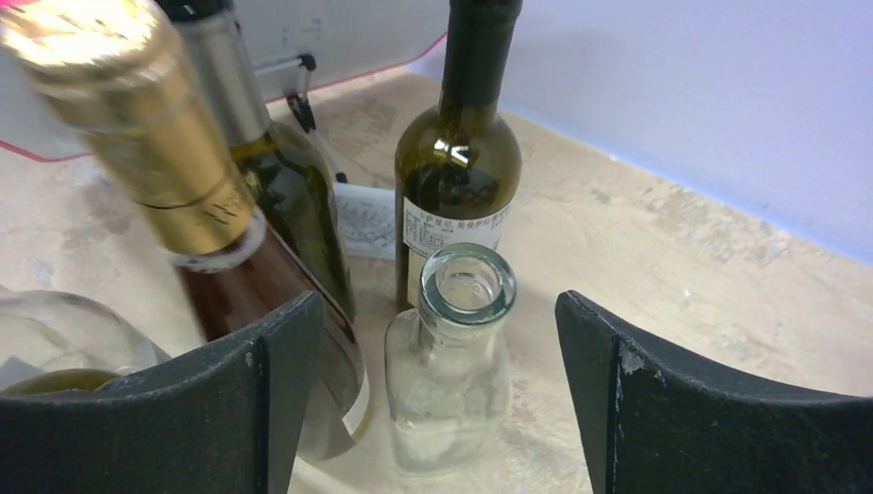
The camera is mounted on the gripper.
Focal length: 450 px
Is the dark green wine bottle at (280, 162) on the left or right of the gripper as seen in the photo? Left
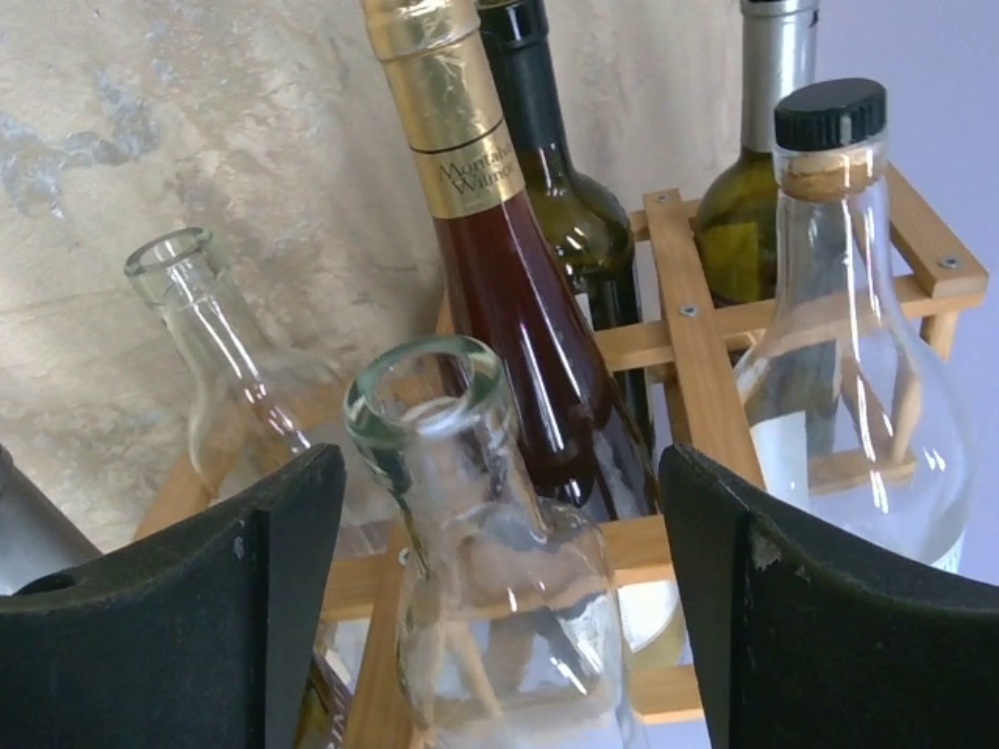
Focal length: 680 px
Is the rack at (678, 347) on the left or right of the gripper as seen in the photo? Right
